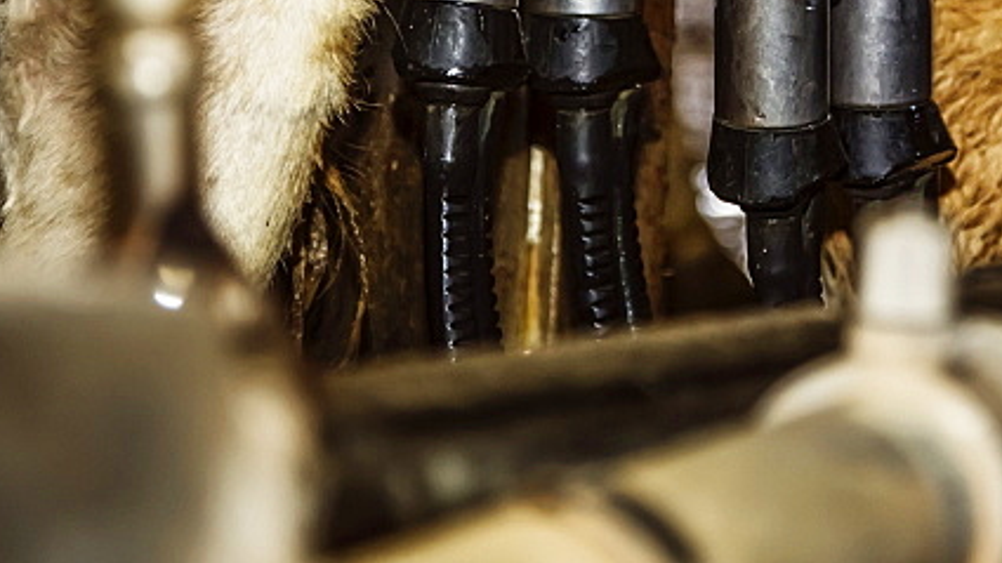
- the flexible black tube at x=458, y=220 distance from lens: 146 cm.
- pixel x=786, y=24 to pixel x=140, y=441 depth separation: 72 cm.
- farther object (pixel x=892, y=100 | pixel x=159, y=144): Pixel x=892, y=100.
